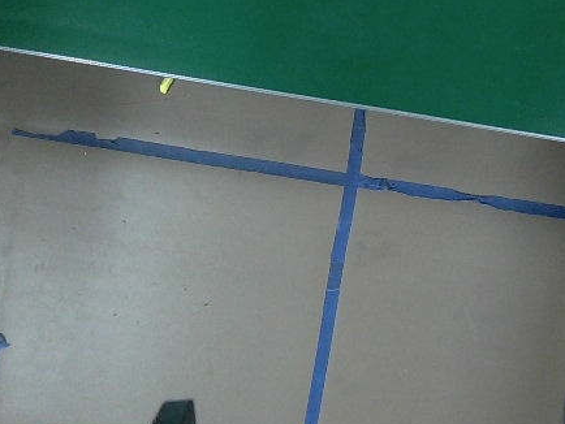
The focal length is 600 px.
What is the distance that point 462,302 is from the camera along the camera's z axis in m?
0.460

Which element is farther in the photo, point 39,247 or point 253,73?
point 39,247

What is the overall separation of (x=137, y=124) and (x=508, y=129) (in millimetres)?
264

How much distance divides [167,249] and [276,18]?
19.4 cm

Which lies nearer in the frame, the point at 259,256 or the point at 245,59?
the point at 245,59

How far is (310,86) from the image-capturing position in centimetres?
37.2

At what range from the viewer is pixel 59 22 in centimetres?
37.6

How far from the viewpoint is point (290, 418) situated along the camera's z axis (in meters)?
0.477

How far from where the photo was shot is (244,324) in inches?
18.48

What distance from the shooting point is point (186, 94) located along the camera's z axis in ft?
1.480

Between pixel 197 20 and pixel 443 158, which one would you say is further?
pixel 443 158

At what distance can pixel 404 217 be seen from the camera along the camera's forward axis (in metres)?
0.455

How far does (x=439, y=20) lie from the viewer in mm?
367

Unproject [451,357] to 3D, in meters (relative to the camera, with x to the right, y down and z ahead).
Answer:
(0.132, 0.114, 0.466)

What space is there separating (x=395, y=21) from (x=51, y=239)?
297 mm

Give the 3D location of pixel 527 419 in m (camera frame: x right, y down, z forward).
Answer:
(0.195, 0.165, 0.469)

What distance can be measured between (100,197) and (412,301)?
249mm

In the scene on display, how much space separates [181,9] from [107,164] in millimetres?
142

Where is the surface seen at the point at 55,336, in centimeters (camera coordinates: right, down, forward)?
(-17.2, 9.4, 47.7)

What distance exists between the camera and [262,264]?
464 mm

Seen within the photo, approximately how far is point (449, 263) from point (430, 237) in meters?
0.026
